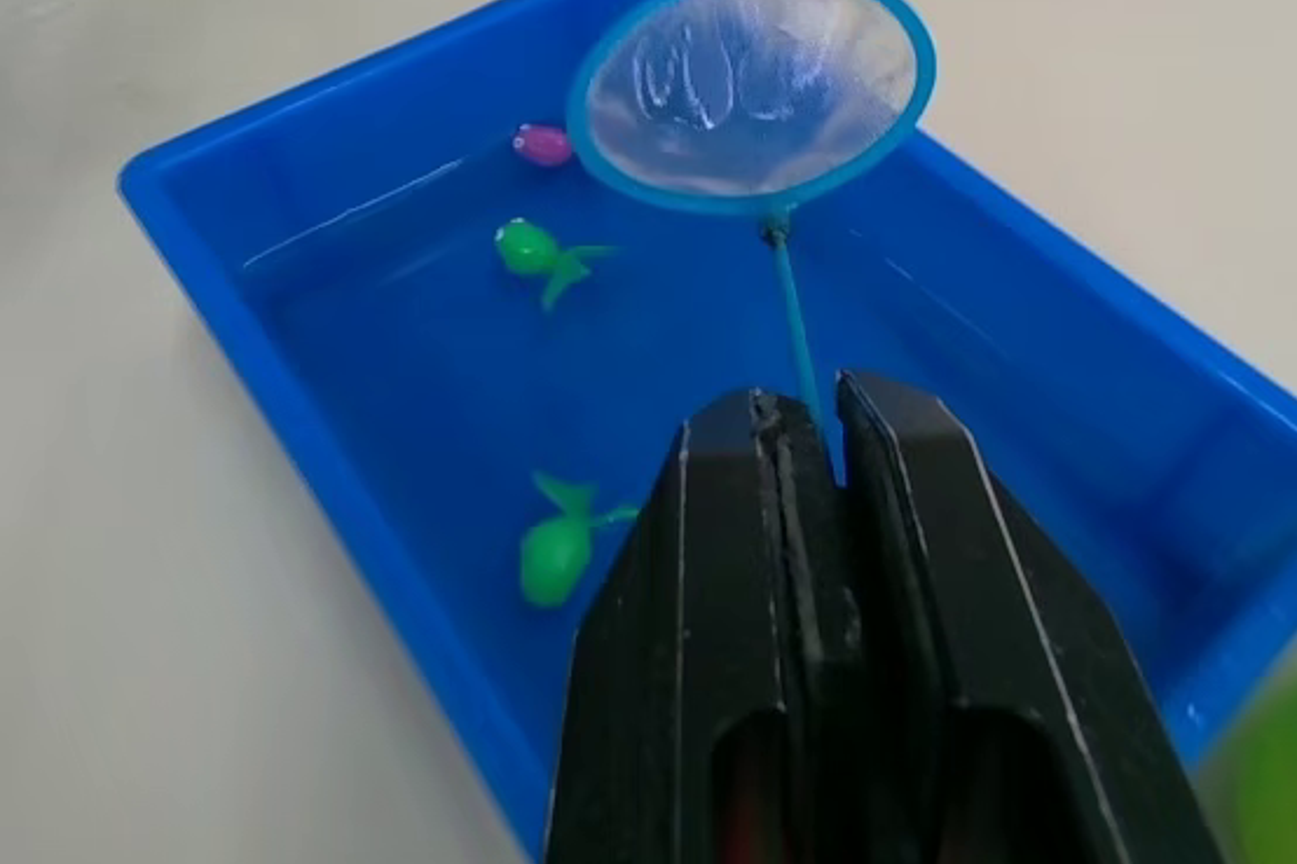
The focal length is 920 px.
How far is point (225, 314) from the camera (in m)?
0.239
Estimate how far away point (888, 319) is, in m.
0.288
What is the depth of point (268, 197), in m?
0.293
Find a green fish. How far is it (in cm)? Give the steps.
Pixel: (527, 251)
Edges: (523, 217), (580, 280)
Apparent size = sqrt((580 - 523)**2 + (280 - 217)**2) = 85 px
Real size ~ 3.0 cm
Depth = focal length * real size / apparent size = 920 * 3.0 / 85 = 32.5 cm
